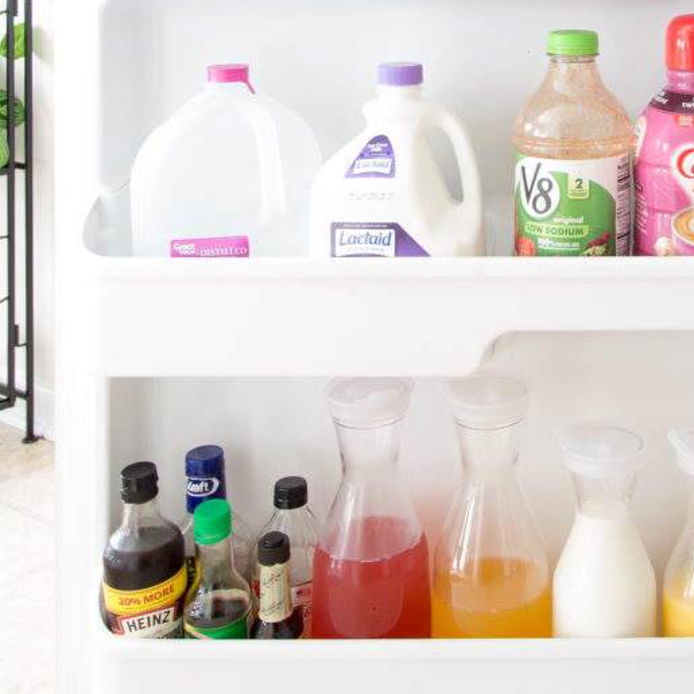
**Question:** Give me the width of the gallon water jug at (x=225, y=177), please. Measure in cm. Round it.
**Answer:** About 17 centimeters

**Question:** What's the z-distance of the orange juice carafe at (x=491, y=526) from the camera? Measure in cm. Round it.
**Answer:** About 162 centimeters

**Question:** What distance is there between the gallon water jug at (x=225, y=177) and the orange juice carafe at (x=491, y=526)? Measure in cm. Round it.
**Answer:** About 38 centimeters

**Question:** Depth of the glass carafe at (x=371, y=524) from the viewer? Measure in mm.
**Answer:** About 1624 millimeters

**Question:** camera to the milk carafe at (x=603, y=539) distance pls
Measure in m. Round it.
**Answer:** About 1.60 meters

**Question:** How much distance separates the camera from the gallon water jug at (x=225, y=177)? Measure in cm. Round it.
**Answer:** About 166 centimeters

